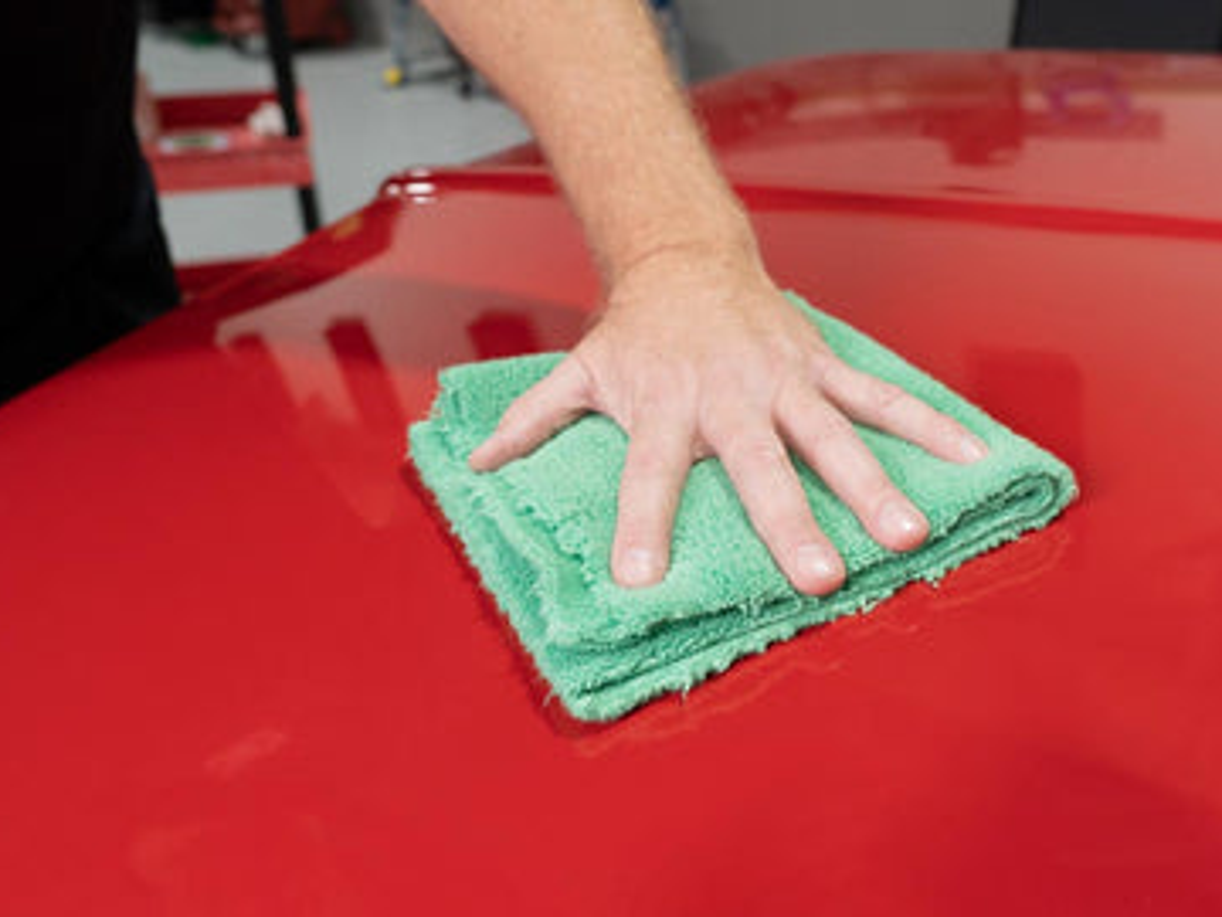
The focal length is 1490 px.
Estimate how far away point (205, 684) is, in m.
0.512
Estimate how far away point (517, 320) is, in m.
0.750
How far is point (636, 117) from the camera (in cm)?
72.1
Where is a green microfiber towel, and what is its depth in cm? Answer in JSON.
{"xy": [711, 534], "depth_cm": 54.3}
